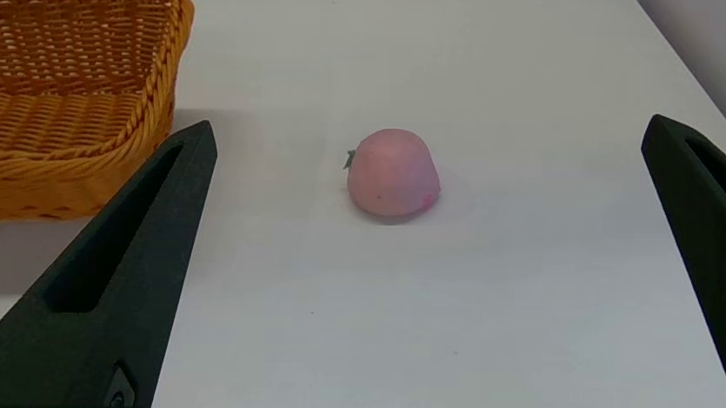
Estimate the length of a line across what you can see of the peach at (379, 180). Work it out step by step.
Real size ≈ 5.9 cm
Edges: (348, 194), (432, 159)
Size in the image = √((432 - 348)² + (194 - 159)²) = 91 px
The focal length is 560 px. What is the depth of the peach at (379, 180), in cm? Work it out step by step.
Depth = focal length · real size / size in the image = 560 · 5.9 / 91 = 36.3 cm
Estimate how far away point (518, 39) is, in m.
0.58
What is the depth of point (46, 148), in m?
0.42
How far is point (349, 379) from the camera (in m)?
0.29
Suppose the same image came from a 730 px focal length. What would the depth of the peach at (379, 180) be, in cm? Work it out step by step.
Depth = focal length · real size / size in the image = 730 · 5.9 / 91 = 47.3 cm
